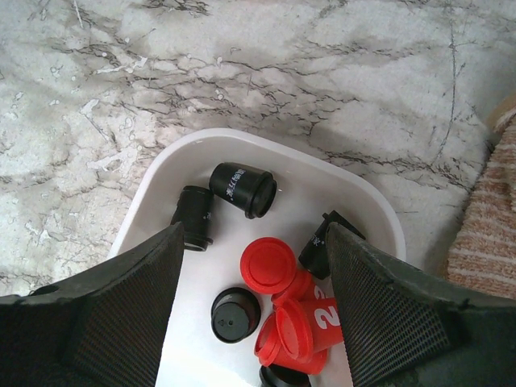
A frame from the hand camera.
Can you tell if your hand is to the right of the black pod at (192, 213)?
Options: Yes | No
Yes

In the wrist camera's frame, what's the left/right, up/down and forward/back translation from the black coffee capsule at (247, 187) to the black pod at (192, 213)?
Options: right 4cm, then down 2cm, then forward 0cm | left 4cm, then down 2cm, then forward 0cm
left 4cm, then down 2cm, then forward 0cm

